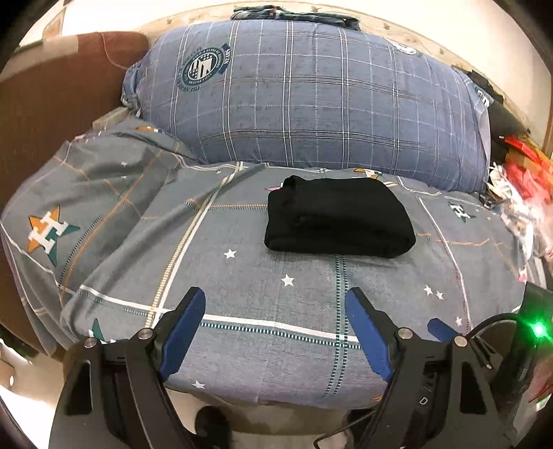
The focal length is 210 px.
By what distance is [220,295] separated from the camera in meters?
0.253

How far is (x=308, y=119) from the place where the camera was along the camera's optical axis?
0.494 meters

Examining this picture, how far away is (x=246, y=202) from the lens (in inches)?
15.34

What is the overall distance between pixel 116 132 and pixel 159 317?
18.83 inches

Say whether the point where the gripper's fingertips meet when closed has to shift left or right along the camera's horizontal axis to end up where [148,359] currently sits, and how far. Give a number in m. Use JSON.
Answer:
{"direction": "left", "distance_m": 0.045}

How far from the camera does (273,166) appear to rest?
20.96 inches

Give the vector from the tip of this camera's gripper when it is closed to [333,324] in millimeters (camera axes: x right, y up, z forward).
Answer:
(70, -75, 101)

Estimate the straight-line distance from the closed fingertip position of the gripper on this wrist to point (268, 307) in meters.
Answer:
0.126

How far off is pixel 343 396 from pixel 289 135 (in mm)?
557

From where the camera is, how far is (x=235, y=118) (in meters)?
0.496

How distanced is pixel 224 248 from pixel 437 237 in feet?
1.281

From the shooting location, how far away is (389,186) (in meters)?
0.475

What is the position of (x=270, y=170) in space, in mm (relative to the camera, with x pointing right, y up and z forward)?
(-10, 153, 509)

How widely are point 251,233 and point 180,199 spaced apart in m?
0.190

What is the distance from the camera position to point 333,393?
0.621 feet

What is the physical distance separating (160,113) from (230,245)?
48.3 cm

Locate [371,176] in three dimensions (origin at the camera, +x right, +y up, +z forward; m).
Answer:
(0.259, 0.149, 0.517)

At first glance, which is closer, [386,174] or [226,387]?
[226,387]

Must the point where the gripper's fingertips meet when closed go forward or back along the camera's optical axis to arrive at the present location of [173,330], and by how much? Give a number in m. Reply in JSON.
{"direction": "back", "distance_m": 0.056}

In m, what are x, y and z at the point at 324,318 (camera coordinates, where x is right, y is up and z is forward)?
(0.059, -0.103, 0.236)

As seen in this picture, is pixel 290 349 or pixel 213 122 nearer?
pixel 290 349

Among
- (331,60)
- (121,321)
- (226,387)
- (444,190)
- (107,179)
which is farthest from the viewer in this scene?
(444,190)

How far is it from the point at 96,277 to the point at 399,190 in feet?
2.101

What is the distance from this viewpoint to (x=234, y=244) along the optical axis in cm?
31.0

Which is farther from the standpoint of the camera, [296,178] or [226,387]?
[296,178]

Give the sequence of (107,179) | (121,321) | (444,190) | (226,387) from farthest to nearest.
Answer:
(444,190)
(107,179)
(121,321)
(226,387)

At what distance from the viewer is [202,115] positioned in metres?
0.491
